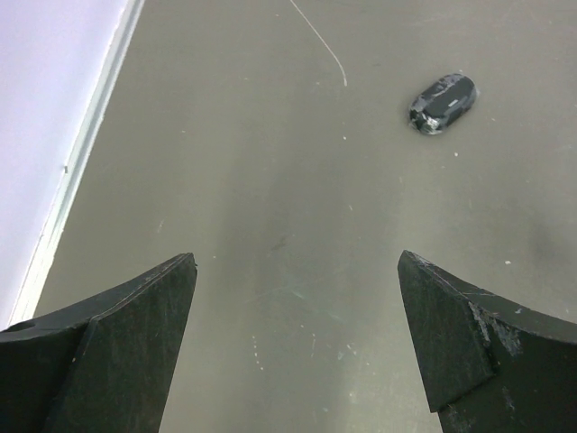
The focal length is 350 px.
1. i need the depth for the small dark oval case at column 444, row 101
Give it in m. A rough figure will do. Tell me briefly.
Around 0.31 m.
2. Given 0.2 m, is the point at column 253, row 377 nearer the camera than that?
no
3. For this photo, is the point at column 149, row 312 or the point at column 480, row 217 closer to the camera? Answer in a sentence.
The point at column 149, row 312 is closer to the camera.
4. So how far away from us is the point at column 360, row 51 in this picture in m? A rough figure will do. Answer in a sentence.
I'd estimate 0.36 m.
5. Checking: how far is the point at column 444, row 57 from my camera right now in m? A rough figure will do. Tell me briefly.
Maybe 0.35 m.
